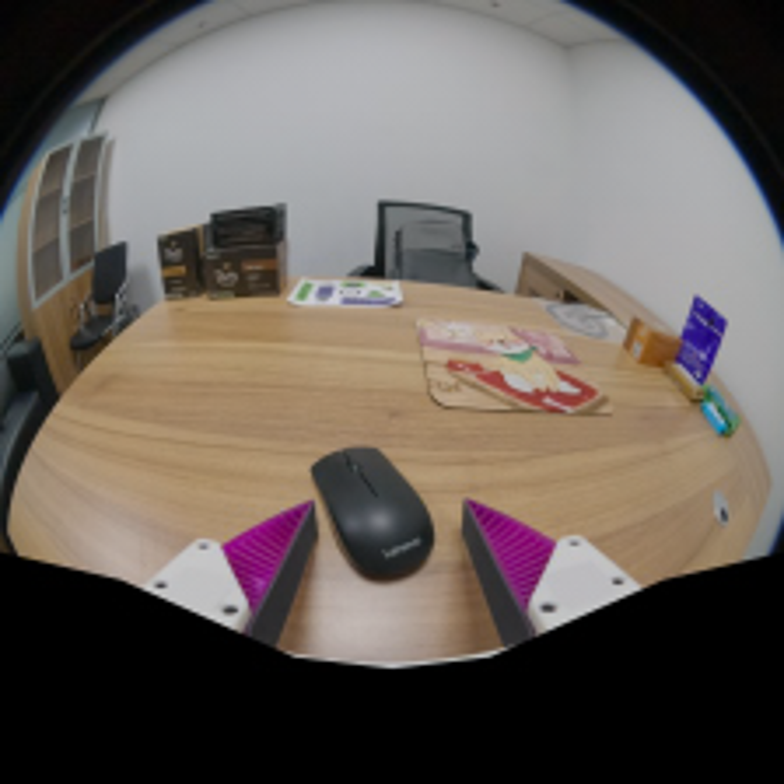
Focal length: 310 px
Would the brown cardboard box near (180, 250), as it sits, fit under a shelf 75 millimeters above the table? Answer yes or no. No.
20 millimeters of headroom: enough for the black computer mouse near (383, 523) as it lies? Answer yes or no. No.
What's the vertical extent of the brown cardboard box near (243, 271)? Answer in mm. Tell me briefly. Its top is 86 millimeters up.
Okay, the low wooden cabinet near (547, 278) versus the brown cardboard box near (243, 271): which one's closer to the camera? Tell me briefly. The brown cardboard box is nearer the lens.
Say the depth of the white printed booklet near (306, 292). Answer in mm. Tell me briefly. 530 millimeters, roughly.
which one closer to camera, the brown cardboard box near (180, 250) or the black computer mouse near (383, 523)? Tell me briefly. The black computer mouse is the nearer one.
